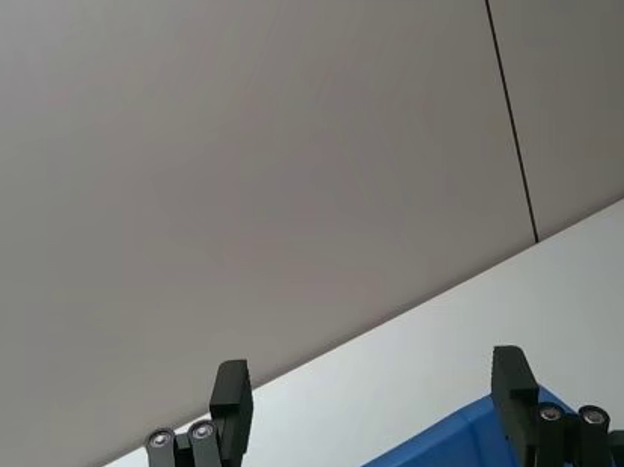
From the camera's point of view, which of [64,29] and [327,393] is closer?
[64,29]

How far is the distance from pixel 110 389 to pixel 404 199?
322 mm

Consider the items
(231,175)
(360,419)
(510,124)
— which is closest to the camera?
(360,419)

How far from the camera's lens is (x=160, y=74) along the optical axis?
48.2cm

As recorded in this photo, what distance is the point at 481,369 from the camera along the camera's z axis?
0.499 m

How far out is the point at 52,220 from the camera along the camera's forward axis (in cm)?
48.2

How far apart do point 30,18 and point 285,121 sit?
217 millimetres

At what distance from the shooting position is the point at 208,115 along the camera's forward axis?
1.657ft

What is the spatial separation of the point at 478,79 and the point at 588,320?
25.8cm

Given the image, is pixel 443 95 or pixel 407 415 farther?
pixel 443 95

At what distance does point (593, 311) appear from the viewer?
0.518 meters

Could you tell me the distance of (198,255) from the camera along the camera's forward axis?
532 millimetres

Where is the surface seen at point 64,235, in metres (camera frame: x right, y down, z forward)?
(-0.199, 0.001, 0.488)

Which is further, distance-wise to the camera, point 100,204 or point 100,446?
point 100,446

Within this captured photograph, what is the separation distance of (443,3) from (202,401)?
44.3 centimetres

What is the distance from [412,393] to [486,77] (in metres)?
0.324

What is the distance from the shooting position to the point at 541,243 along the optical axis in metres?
0.642

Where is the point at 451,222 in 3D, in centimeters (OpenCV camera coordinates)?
(14.8, -1.3, 62.7)

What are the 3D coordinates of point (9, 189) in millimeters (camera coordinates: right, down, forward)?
(-232, -35, 465)

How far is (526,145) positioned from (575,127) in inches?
2.73

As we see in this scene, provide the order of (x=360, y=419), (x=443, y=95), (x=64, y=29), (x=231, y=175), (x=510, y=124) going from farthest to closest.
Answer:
(x=510, y=124)
(x=443, y=95)
(x=231, y=175)
(x=360, y=419)
(x=64, y=29)

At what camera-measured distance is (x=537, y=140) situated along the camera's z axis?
0.642m

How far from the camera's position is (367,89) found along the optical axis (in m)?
0.553
